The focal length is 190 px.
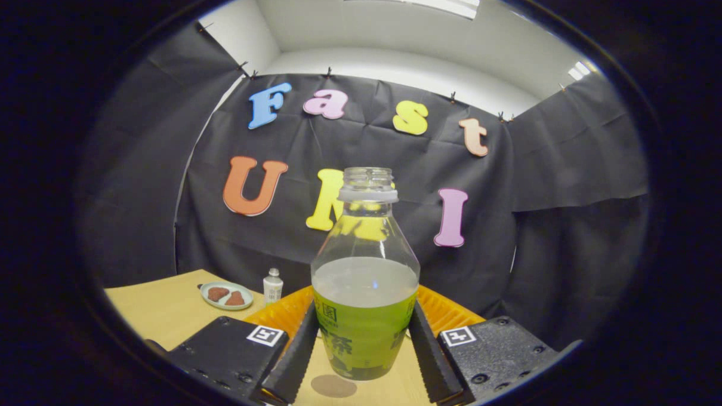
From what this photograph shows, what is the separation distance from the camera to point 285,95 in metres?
0.860

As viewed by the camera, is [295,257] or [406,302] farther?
[295,257]

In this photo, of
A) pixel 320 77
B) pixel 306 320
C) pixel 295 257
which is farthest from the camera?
pixel 320 77

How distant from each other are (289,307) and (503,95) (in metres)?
1.740

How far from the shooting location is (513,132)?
853 millimetres

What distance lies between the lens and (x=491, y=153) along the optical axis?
0.870 meters

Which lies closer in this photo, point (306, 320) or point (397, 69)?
point (306, 320)

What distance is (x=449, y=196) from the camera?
0.819 m

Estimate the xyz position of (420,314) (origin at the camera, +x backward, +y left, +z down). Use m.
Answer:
(-0.090, -0.034, 0.074)

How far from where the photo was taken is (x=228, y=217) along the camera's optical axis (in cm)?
71.7

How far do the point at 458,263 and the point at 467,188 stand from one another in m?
0.406

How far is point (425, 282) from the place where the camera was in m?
0.749

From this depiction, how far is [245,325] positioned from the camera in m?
0.061

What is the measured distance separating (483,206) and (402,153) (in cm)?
50.6

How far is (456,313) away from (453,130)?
1072 millimetres

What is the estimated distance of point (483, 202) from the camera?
82.0 centimetres

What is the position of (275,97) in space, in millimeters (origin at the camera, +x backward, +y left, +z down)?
(-846, 486, -688)
